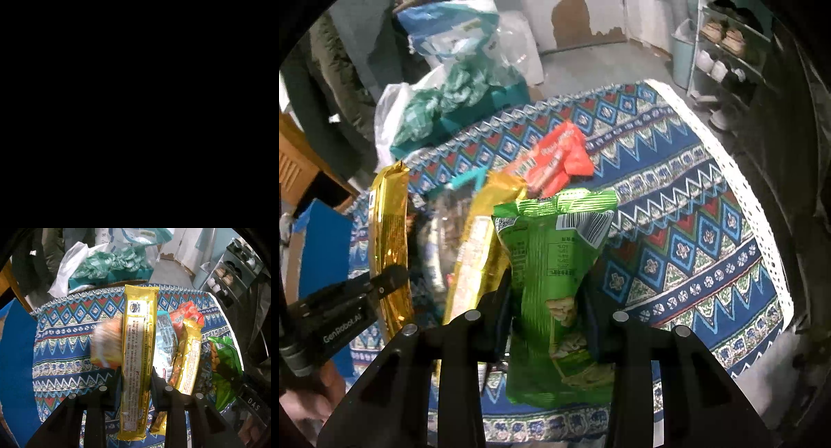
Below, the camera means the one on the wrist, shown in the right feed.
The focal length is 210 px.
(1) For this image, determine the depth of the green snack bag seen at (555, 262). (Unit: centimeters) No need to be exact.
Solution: Approximately 10cm.
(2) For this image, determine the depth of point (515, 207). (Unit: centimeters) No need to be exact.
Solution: Approximately 12cm.
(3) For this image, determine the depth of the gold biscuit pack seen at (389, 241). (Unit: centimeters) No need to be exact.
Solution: Approximately 15cm.
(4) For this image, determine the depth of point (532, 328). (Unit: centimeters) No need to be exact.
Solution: Approximately 9cm.
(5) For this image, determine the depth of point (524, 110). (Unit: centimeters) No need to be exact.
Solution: Approximately 29cm.
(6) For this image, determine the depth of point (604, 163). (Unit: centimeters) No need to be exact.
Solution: Approximately 24cm.
